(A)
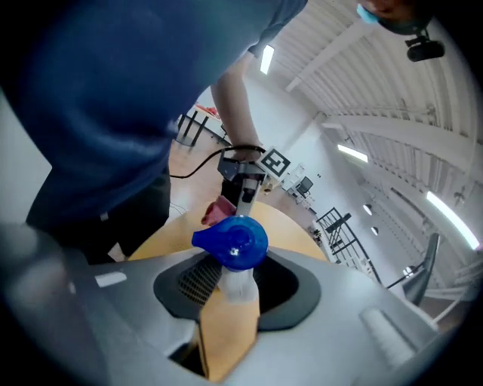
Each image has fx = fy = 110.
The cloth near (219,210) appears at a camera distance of 0.2 m.
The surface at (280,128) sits 3.4 m from the camera.
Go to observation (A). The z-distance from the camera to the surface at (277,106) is 3.1 m.
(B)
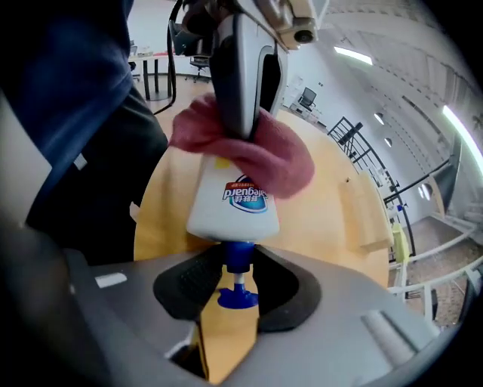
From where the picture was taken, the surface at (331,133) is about 3.3 m away.
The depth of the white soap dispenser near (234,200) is 0.1 m.
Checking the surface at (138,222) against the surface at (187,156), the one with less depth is the surface at (138,222).
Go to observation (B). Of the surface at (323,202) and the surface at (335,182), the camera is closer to the surface at (323,202).
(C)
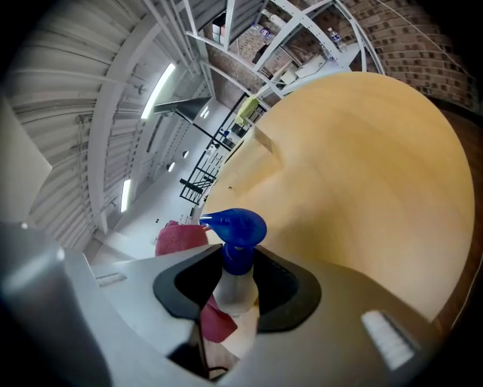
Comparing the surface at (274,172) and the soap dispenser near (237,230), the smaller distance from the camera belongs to the soap dispenser near (237,230).
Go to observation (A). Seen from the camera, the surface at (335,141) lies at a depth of 3.3 m.
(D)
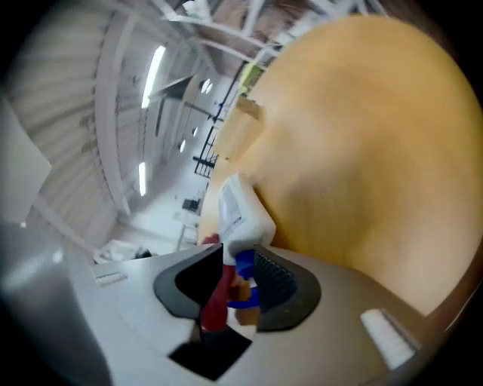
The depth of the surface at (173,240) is 3.4 m.
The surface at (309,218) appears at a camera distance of 0.1 m.
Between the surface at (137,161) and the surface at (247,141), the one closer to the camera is the surface at (247,141).
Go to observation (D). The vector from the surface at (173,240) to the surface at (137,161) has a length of 2.9 m.
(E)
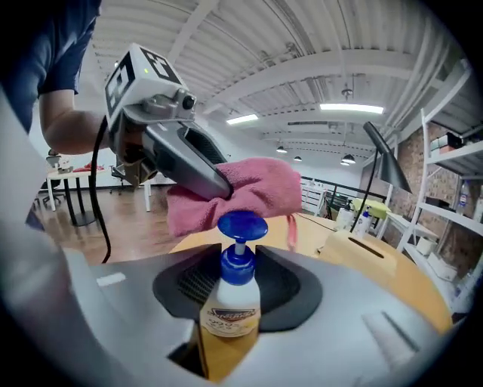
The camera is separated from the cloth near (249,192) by 0.1 m.
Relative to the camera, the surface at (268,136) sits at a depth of 5.2 m.
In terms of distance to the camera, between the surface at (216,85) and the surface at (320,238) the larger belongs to the surface at (216,85).
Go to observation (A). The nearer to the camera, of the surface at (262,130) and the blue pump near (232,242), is the blue pump near (232,242).
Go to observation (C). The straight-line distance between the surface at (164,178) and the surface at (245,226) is 6.5 m.
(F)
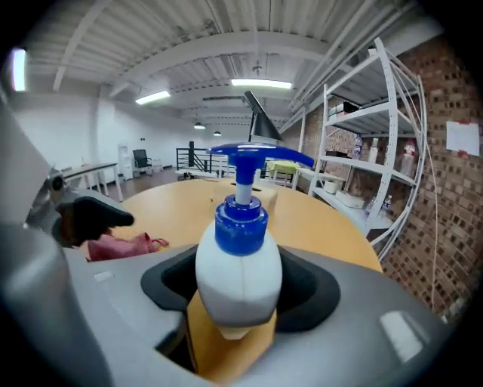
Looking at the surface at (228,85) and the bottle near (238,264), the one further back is the surface at (228,85).
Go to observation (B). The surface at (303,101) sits 2.8 m from the camera.
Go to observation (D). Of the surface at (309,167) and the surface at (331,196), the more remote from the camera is the surface at (309,167).
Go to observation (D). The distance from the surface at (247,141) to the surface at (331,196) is 0.3 m.
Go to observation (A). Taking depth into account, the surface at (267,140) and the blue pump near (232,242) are 4.1 m apart.
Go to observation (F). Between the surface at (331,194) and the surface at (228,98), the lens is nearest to the surface at (331,194).
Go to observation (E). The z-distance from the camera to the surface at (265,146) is 5.6 m.
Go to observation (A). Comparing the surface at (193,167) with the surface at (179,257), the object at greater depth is the surface at (193,167).
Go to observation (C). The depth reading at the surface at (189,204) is 5.4 m.
